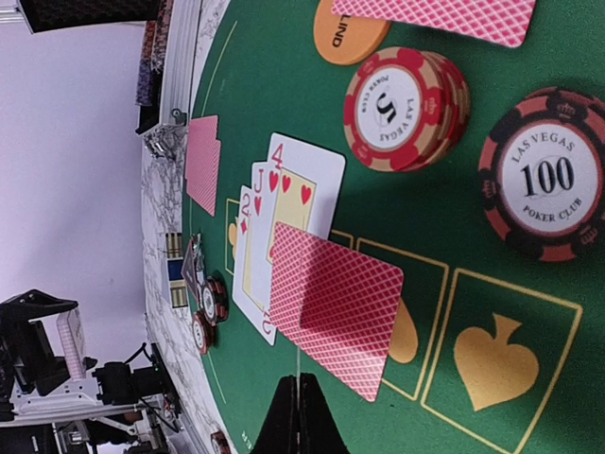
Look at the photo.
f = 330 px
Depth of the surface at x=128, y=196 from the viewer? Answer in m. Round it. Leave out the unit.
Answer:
0.69
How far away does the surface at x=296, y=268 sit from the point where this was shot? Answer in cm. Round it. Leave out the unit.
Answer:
17
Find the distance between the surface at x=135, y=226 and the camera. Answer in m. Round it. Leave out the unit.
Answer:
0.72
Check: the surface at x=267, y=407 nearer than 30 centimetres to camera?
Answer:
yes
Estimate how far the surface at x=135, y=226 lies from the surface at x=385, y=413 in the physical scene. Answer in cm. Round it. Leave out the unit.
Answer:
74
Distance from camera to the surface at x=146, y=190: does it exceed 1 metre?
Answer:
no
